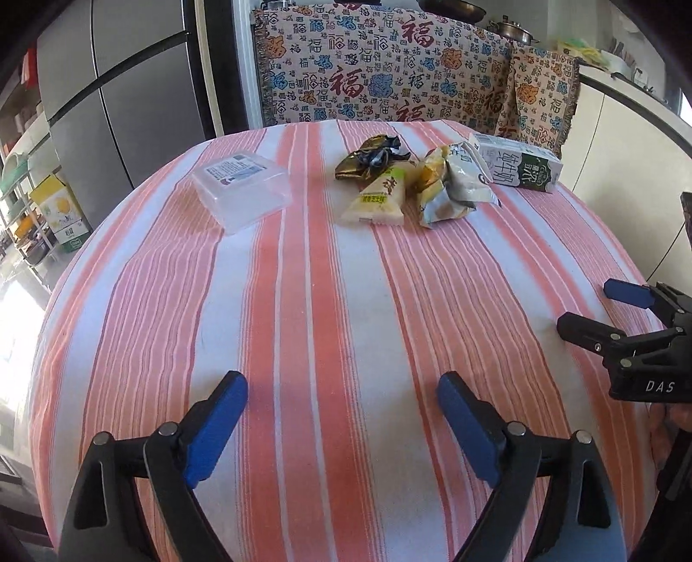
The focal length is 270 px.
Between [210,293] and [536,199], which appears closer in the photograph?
[210,293]

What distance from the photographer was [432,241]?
0.179 metres

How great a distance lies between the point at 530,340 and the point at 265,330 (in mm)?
153

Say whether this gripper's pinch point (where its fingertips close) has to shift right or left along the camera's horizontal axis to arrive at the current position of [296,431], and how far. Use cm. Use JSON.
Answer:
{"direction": "left", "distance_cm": 2.0}

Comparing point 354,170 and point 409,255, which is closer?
point 409,255

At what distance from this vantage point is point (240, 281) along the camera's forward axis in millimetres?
156

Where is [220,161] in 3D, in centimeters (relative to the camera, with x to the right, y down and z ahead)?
(-11.3, -12.8, 20.6)

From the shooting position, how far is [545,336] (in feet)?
0.425

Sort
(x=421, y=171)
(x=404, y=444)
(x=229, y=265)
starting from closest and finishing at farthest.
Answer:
1. (x=404, y=444)
2. (x=229, y=265)
3. (x=421, y=171)

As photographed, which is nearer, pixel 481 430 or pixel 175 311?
pixel 481 430

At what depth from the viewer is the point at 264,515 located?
80 millimetres

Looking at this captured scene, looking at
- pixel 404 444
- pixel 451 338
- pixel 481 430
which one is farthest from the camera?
pixel 451 338

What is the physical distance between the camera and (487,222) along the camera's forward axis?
198 millimetres

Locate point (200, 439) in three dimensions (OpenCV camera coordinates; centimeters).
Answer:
(-4.3, 4.3, 6.5)

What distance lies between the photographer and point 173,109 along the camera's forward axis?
618mm

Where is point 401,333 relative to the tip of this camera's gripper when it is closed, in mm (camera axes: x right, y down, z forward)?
(31, -17, 4)

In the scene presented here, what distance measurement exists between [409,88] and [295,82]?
0.402 m

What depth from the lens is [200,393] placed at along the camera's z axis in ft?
0.370

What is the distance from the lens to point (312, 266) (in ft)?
0.537

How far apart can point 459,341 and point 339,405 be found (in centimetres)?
7.0

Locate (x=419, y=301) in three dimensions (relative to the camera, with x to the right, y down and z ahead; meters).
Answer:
(0.044, 0.001, 0.147)

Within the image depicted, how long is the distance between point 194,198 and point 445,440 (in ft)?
0.910

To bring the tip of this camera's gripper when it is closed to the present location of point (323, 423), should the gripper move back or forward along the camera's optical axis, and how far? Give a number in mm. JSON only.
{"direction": "back", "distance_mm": 23}

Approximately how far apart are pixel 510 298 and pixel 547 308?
0.032 meters

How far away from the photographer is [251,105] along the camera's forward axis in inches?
27.08

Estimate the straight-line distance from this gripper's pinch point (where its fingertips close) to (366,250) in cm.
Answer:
8.1

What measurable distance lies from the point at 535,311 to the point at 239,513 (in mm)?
198
